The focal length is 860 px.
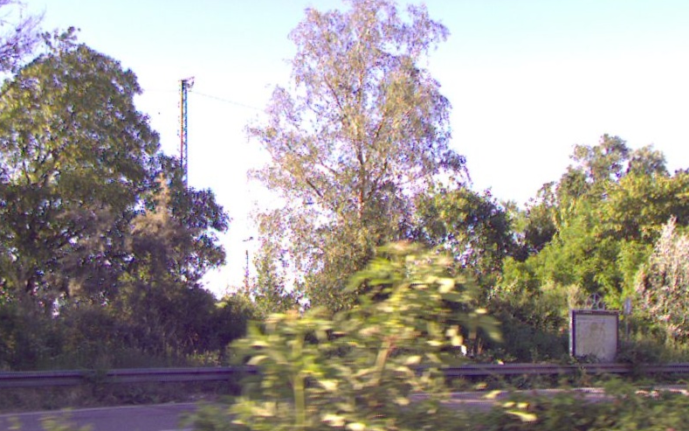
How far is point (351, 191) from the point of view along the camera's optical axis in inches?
1172

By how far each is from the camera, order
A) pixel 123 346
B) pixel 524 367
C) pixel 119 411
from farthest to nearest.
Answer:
pixel 123 346, pixel 119 411, pixel 524 367

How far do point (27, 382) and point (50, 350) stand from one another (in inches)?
93.0

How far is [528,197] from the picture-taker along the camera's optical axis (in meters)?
63.4

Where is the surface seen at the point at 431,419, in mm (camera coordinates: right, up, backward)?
(342, -775, -3413)

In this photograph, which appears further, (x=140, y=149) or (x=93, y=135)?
(x=140, y=149)

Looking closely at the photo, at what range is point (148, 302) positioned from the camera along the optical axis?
74.9 feet

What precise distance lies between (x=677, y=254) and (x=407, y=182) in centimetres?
1482

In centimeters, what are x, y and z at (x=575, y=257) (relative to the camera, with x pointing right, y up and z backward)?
(1272, -239, -5062)

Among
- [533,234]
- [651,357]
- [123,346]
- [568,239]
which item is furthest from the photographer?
[533,234]

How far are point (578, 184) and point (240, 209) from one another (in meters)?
44.4

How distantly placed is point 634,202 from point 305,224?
33.0m

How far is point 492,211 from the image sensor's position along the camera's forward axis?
2236 inches

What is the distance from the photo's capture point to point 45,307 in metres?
20.7

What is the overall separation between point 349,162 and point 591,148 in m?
45.5

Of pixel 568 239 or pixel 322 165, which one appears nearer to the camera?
pixel 322 165

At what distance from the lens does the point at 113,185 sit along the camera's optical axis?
106 ft

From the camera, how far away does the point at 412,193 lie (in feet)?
88.9

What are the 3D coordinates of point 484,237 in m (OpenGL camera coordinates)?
(8.49, -1.39, -55.45)

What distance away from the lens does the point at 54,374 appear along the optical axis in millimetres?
17714

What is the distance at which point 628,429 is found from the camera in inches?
178

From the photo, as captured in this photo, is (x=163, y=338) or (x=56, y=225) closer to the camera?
(x=163, y=338)

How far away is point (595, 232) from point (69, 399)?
41.9m
